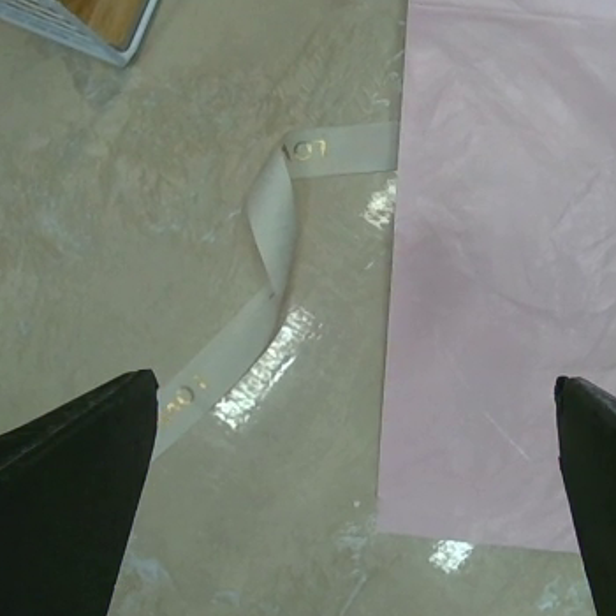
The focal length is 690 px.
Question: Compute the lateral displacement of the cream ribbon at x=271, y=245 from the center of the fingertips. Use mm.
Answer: left: 49

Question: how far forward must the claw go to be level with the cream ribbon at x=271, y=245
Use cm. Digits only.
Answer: 15.2

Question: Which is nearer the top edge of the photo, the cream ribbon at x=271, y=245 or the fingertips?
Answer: the cream ribbon at x=271, y=245

